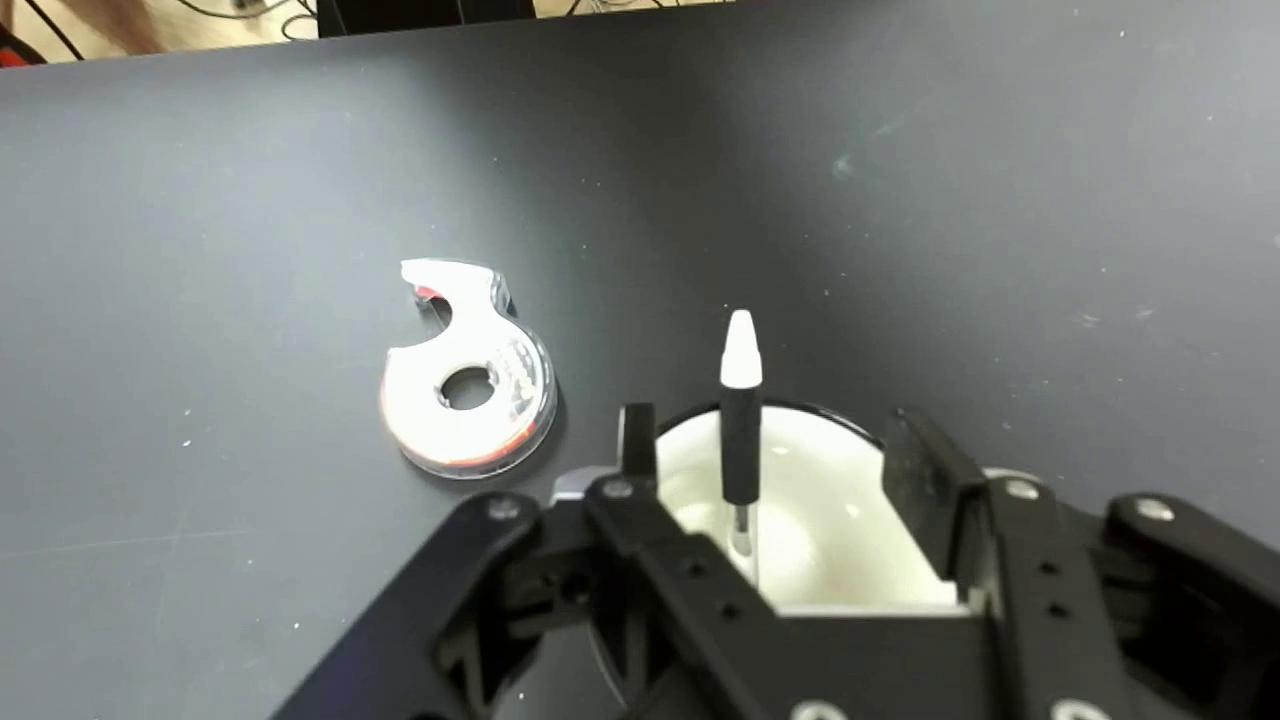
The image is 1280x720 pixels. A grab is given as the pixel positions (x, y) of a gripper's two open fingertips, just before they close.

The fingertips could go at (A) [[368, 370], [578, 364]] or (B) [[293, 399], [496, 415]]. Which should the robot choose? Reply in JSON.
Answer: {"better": "A", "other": "finger_hits_object"}

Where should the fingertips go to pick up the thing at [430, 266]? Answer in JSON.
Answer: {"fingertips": [[367, 369], [583, 374]]}

